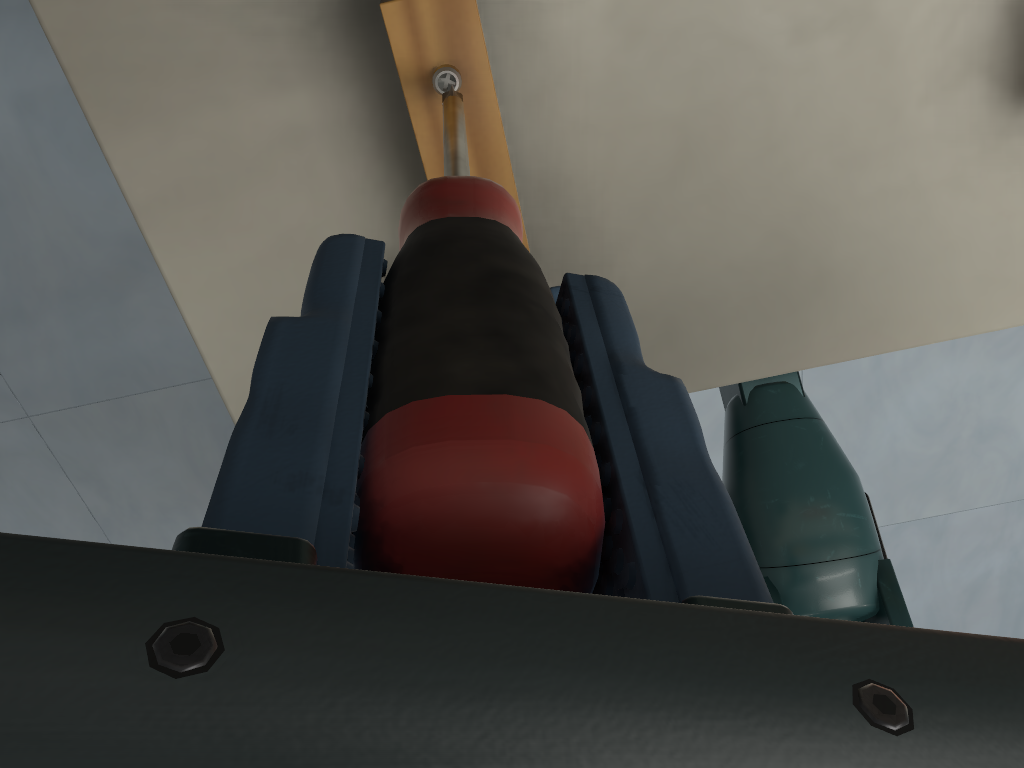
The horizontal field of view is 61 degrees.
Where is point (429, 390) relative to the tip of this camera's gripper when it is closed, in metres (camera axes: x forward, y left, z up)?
(-0.049, 0.002, -0.014)

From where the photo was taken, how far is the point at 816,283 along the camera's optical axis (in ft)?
1.226

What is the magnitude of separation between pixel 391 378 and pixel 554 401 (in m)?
0.021

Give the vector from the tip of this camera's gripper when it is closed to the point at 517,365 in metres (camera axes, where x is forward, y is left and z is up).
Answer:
(-0.043, -0.009, -0.011)

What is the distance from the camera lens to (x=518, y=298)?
124 mm

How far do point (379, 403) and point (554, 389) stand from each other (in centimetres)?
2.1

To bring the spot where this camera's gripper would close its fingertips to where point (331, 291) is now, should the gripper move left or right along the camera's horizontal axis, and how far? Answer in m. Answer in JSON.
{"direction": "left", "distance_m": 0.018}

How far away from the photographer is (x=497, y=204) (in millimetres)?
164

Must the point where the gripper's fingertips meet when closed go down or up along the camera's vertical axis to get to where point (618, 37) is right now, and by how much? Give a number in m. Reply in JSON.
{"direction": "up", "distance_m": 0.110}

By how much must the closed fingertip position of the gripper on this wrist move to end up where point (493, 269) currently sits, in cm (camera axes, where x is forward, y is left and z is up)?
(-2.2, -0.5, 0.3)

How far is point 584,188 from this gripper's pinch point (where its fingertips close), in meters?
0.204

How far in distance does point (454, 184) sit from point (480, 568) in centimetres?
9.2

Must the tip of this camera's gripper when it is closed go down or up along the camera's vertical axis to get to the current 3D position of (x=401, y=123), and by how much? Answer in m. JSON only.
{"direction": "up", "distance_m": 0.083}

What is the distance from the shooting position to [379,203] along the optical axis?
34.1 centimetres

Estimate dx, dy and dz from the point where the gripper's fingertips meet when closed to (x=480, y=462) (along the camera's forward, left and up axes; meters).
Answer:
(-0.058, -0.005, -0.022)

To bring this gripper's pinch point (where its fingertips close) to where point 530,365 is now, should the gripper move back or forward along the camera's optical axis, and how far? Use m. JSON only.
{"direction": "back", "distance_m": 0.043}

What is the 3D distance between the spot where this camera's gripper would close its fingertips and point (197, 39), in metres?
0.210

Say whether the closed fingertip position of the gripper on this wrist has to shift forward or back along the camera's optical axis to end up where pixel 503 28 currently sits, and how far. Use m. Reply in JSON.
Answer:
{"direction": "forward", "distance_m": 0.156}

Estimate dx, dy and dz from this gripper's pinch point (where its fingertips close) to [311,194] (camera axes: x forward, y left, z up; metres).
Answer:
(0.185, 0.069, 0.059)

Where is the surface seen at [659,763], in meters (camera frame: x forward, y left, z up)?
(0.058, -0.010, -0.025)
